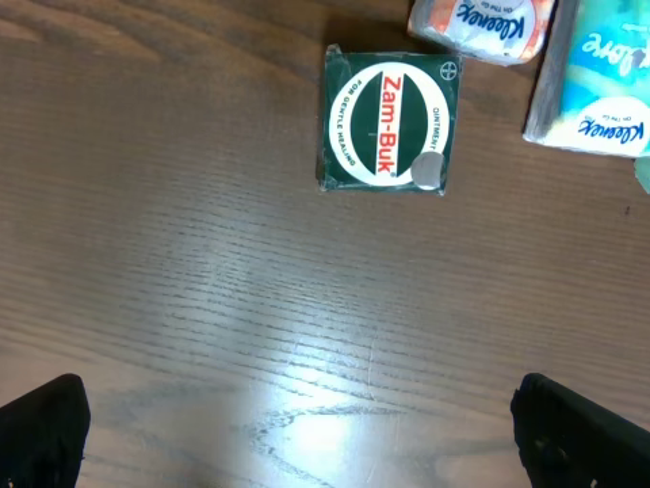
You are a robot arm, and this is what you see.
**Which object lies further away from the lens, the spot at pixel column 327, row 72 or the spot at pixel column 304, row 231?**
The spot at pixel column 304, row 231

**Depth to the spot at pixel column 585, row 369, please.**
270 mm

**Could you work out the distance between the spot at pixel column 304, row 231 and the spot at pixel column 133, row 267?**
99 mm

